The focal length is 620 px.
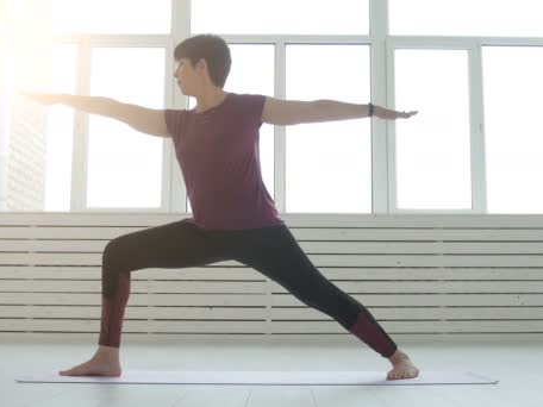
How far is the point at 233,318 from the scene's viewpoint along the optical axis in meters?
3.98

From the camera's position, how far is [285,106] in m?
2.10

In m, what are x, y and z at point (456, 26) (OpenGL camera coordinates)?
(1.39, 1.33, -4.63)

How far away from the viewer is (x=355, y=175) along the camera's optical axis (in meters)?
4.53

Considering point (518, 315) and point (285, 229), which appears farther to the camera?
point (518, 315)

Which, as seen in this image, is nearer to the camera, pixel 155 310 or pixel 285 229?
pixel 285 229

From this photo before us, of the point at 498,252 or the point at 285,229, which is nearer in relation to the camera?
the point at 285,229

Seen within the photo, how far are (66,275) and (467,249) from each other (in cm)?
263

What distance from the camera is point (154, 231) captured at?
2116 mm

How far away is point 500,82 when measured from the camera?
4.64 metres

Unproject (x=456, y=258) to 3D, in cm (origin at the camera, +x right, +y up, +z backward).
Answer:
(122, -36, -407)

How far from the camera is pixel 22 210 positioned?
4576 mm

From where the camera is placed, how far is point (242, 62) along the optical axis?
15.2 ft

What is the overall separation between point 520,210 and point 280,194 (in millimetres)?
1770

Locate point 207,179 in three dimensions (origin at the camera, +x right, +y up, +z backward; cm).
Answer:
(-21, 8, -204)

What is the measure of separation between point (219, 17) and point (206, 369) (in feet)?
9.58

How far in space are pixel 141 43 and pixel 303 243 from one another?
1929 millimetres

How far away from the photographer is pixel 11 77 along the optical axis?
4644 millimetres

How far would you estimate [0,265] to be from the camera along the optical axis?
4.06 metres

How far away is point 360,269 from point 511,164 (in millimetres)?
1494

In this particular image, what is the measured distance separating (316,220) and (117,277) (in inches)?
83.9
